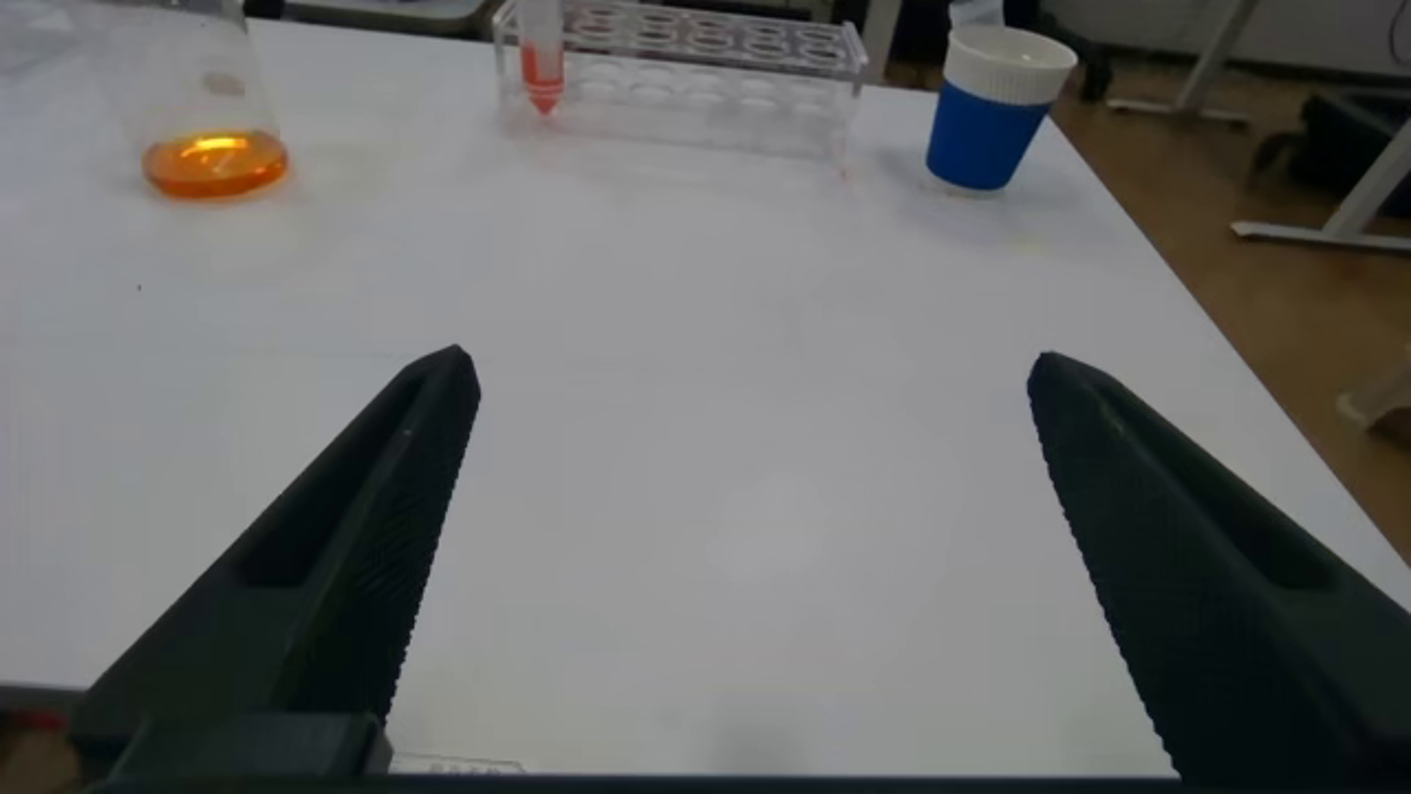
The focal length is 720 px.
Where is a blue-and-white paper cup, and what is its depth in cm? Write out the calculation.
Position in the image: (1006, 65)
Edges: (940, 99), (1041, 119)
Size in the image = √((1041 − 940)² + (119 − 99)²) = 103 px
Actual size ≈ 6.3 cm
Depth = focal length × actual size ÷ size in the image = 720 × 6.3 ÷ 103 = 44.0 cm
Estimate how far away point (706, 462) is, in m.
0.30
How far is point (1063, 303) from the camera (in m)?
0.41
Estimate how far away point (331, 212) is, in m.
0.41
